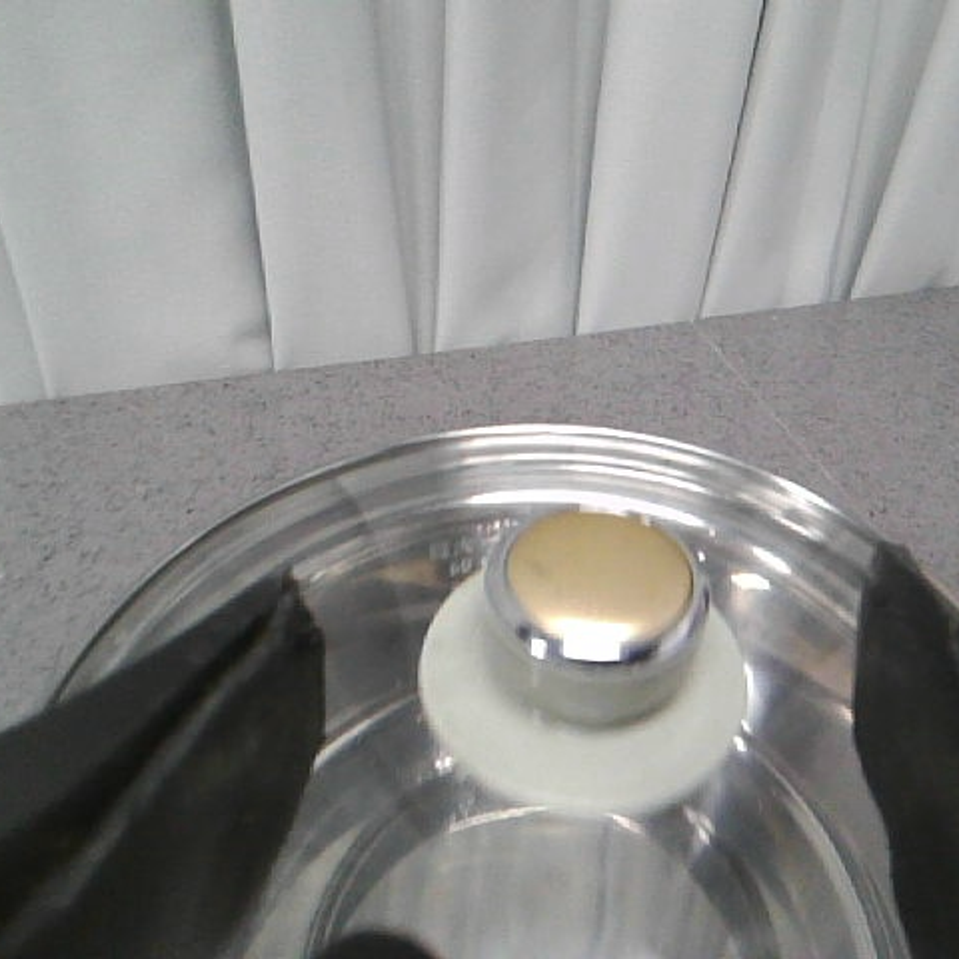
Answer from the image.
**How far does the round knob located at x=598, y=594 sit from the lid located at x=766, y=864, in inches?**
I'd say 5.9 inches.

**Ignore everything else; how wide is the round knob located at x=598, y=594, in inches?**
My estimate is 1.7 inches.

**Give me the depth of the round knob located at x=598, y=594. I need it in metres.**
Approximately 0.189 metres.

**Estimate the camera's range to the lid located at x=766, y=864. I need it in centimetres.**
It's roughly 29.3 centimetres from the lens.

